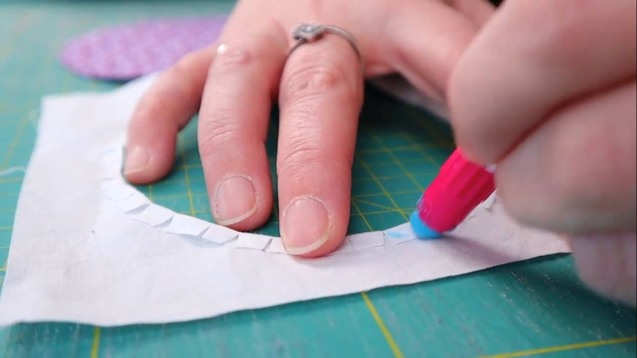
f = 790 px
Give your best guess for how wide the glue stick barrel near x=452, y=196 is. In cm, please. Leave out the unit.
1.1
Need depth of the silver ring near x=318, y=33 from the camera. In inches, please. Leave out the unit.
9.5
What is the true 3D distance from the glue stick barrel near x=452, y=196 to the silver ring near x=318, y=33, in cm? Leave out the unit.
8.5
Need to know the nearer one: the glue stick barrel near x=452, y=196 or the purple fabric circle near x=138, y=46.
glue stick barrel
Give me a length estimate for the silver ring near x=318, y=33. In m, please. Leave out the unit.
0.020
